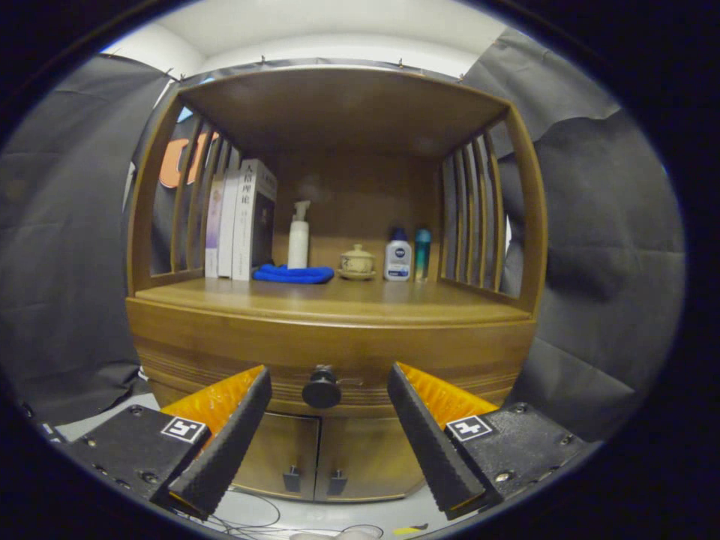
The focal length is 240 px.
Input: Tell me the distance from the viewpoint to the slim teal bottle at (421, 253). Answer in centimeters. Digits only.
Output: 57.3
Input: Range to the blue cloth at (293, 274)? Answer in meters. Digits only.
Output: 0.425
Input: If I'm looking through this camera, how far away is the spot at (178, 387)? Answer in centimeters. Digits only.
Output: 21.2
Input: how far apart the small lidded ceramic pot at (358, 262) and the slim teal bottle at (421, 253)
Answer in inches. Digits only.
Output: 6.8
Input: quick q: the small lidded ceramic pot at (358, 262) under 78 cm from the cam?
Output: yep
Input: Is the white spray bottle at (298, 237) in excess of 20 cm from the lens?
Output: yep
